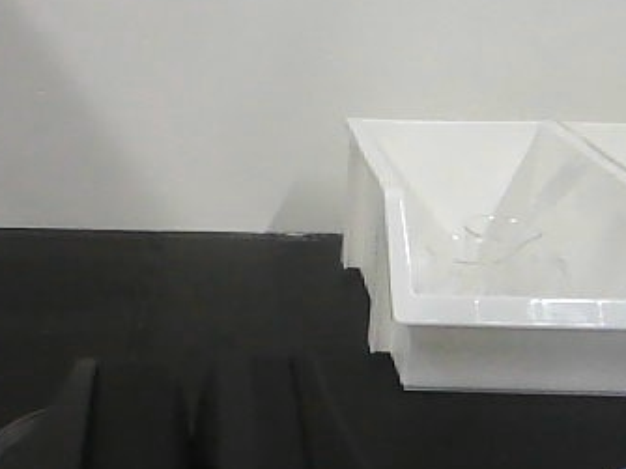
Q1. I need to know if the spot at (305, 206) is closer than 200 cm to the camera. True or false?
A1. true

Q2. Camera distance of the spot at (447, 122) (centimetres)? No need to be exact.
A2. 72 cm

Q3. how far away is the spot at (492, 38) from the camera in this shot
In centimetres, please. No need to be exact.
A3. 75 cm

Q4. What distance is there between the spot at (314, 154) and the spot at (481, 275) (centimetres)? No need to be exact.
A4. 17 cm

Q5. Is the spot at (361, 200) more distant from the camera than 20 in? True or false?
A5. true

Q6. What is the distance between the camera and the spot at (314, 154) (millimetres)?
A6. 774 mm

